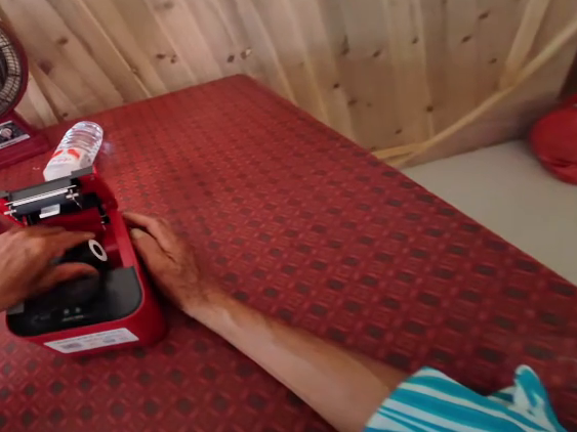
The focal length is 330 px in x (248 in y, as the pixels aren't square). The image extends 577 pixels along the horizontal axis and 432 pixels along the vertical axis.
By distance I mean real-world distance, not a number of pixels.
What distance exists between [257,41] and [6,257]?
2.965 feet

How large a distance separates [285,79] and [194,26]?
13.06 inches

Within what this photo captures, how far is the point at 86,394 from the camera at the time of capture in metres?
0.289

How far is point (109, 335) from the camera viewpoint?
26.4 cm

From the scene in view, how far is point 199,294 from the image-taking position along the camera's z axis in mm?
315

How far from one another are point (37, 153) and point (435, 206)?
1.870 ft

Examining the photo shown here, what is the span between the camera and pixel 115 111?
0.635 m

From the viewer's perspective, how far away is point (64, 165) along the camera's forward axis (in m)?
0.426

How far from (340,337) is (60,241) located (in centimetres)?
25.4

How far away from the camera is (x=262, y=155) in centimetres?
53.2

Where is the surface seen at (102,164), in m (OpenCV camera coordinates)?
(-0.271, -0.103, 0.506)

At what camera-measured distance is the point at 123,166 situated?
50.2 centimetres

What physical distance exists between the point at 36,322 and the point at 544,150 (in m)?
1.803

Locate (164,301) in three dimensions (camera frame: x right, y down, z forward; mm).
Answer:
(-109, 119, 347)

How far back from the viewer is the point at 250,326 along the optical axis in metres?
0.310

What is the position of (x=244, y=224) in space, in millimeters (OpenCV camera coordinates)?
(-42, 16, 441)

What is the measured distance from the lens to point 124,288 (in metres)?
0.262
